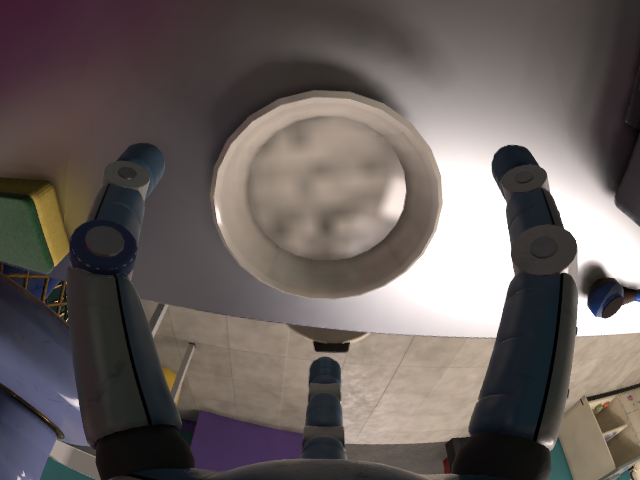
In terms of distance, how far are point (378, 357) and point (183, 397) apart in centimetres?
139.5

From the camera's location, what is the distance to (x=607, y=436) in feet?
5.84

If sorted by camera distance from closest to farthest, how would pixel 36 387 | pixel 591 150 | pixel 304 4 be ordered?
pixel 304 4
pixel 591 150
pixel 36 387

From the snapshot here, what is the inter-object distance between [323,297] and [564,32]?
0.22m

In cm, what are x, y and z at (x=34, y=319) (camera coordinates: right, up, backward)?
(-32.8, -9.1, -26.5)

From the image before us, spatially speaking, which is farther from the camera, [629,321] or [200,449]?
[200,449]

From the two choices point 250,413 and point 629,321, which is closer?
point 629,321

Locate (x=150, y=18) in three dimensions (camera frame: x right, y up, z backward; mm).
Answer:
(-90, 117, -128)

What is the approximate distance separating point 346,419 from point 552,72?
2313 millimetres

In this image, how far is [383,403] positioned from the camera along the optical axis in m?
1.89

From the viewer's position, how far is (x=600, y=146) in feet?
0.51

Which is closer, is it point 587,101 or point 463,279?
point 587,101

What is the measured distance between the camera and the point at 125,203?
0.265ft

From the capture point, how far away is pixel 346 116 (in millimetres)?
151

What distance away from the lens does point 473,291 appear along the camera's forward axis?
223 mm

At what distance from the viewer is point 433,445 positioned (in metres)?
2.37

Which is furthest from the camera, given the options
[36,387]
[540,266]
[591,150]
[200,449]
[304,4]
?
[200,449]

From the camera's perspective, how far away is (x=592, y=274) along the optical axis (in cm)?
21.4

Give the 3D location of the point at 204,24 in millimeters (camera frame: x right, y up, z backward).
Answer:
(-58, 109, -133)

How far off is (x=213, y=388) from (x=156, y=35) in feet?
6.89

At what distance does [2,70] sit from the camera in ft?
0.42

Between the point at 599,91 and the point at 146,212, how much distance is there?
0.30 meters

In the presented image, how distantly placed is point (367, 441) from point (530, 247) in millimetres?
2742
